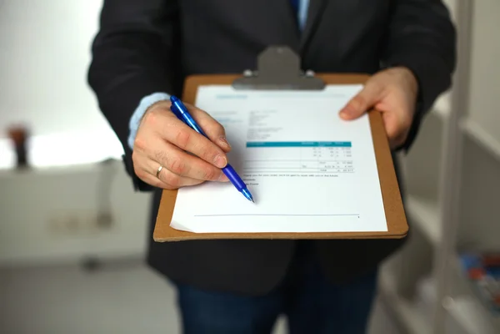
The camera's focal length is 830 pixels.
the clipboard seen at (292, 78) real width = 25.7 centimetres
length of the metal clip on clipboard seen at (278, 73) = 10.5 centimetres
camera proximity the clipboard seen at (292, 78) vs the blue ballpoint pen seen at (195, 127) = the blue ballpoint pen
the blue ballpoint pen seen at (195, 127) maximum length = 13.5 centimetres
